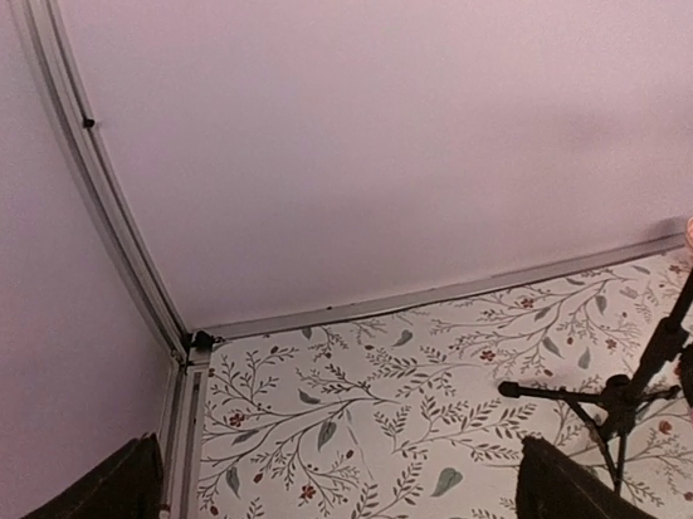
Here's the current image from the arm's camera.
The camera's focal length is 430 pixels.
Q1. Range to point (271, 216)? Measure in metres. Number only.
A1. 0.433

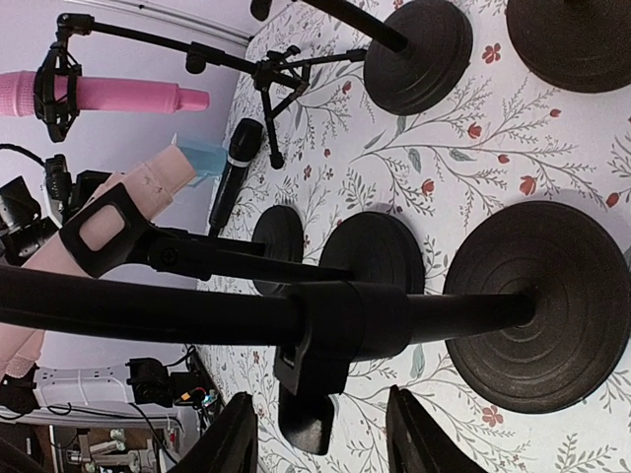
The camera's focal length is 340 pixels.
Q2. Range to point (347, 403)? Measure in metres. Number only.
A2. 0.268

